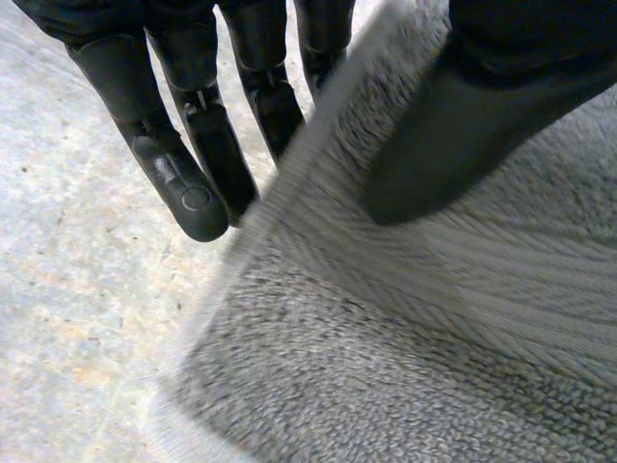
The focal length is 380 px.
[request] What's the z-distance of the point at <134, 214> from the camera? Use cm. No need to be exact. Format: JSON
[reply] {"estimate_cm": 45}
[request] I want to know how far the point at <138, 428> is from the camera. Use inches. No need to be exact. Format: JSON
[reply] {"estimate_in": 17}
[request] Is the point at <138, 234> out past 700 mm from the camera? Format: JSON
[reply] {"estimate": false}
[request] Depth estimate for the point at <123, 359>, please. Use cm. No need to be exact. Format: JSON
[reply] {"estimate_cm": 43}
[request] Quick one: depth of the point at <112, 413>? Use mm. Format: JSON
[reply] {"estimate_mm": 418}
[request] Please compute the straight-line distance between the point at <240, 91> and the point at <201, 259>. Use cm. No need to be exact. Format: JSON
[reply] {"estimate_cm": 24}
